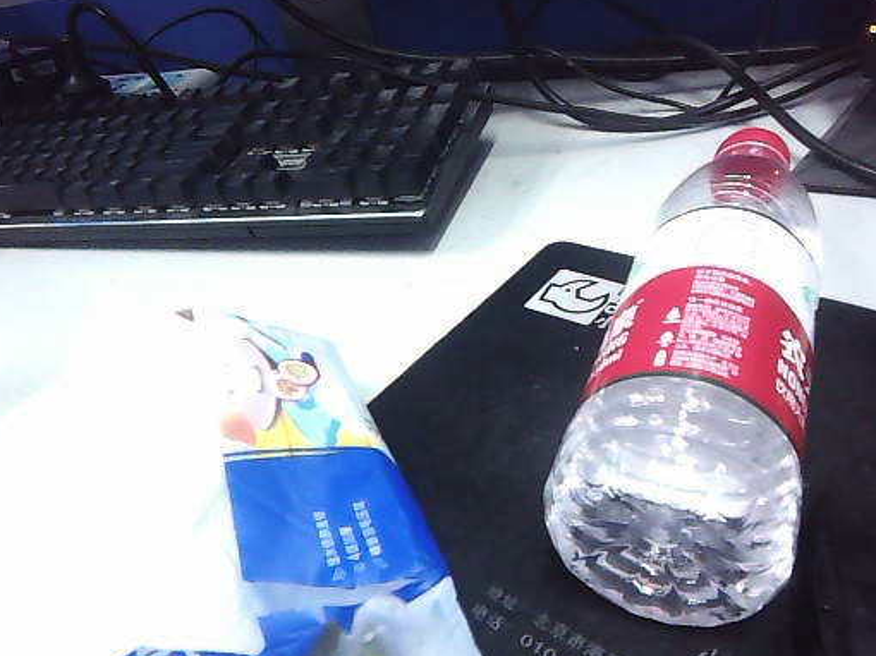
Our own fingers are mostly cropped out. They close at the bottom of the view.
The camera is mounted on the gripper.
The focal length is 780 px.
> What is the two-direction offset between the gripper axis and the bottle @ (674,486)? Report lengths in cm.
In the end effector's frame, pointing the fingers straight at the bottle @ (674,486) calls for a shift of 6.6cm to the right and 4.6cm down.
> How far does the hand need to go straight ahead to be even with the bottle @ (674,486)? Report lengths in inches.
The forward offset of the bottle @ (674,486) from the gripper's fingertips along the approach axis is 3.0in.
